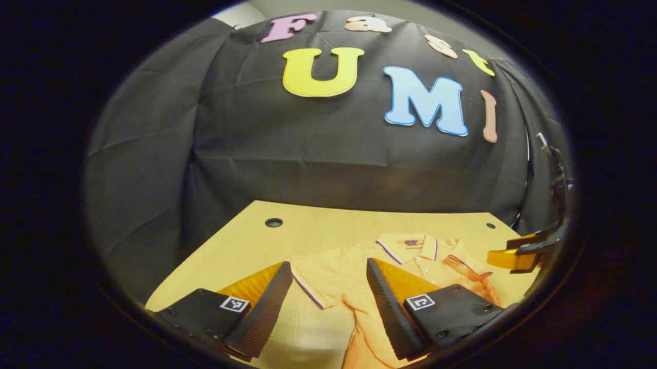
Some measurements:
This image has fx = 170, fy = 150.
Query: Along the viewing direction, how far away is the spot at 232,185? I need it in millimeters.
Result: 664 mm.
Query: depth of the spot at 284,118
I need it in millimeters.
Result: 566 mm.
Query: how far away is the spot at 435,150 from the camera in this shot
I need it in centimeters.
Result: 51 cm.
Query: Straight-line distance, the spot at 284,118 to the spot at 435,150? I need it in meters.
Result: 0.59 m.
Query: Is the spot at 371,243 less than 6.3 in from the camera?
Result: No.
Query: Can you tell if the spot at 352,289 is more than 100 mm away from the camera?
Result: Yes.
